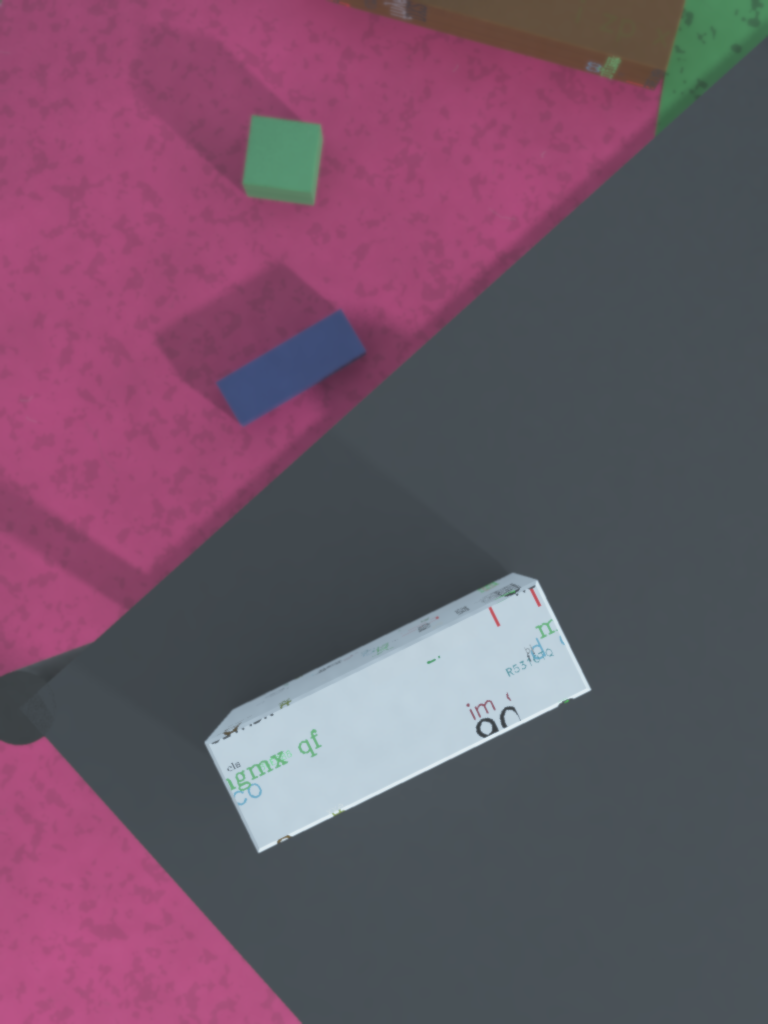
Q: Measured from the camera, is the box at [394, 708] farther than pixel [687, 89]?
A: no
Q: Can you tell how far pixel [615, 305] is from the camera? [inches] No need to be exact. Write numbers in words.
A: eighteen inches
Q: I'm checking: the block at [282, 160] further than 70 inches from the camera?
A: no
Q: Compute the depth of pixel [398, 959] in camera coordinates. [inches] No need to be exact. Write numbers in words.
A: eighteen inches
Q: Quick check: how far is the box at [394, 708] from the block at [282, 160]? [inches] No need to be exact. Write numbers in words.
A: twenty inches
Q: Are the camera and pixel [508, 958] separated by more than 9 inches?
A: yes
